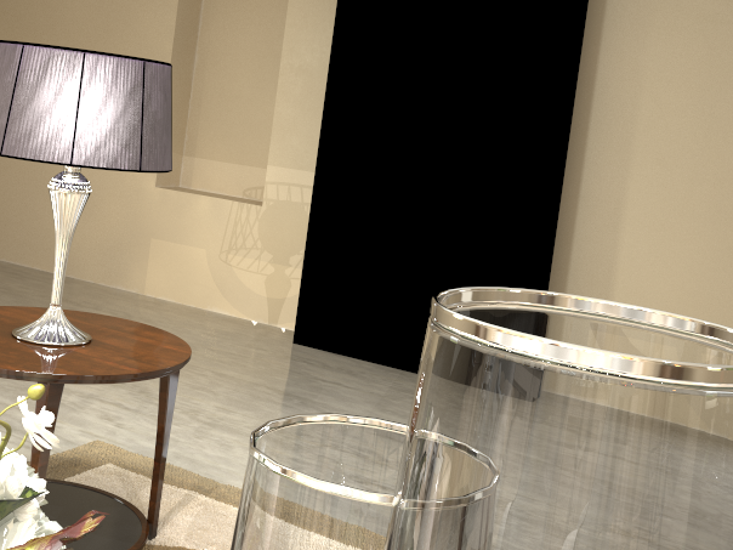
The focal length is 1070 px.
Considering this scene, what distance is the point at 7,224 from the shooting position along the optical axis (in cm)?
639

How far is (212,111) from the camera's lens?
5996mm

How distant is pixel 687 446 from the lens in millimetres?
651

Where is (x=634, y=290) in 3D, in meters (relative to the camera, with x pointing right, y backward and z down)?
(1.18, -4.86, 0.06)

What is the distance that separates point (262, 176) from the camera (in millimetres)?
5886

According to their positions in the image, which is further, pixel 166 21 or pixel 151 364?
pixel 166 21

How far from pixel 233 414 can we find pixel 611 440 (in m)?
3.39

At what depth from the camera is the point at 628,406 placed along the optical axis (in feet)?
2.12

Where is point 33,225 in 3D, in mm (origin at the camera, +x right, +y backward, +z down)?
(-1987, -6309, -292)

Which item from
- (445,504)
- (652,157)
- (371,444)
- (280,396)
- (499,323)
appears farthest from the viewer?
(652,157)

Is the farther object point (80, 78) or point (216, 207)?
point (216, 207)

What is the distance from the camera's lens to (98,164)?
90.3 inches

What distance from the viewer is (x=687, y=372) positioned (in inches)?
25.4

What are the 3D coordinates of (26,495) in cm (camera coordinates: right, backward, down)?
(-36, -115, 23)

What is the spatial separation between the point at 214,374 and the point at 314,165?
4.73 feet

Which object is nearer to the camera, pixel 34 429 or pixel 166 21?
pixel 34 429

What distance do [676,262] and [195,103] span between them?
279cm

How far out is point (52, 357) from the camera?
237 centimetres

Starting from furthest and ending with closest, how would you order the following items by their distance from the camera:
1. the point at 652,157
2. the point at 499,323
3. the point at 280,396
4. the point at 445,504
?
1. the point at 652,157
2. the point at 280,396
3. the point at 499,323
4. the point at 445,504

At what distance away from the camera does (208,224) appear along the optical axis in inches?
228

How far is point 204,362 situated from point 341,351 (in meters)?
0.78

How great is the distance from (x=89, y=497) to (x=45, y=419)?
1.77m

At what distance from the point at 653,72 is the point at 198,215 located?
2.49 meters
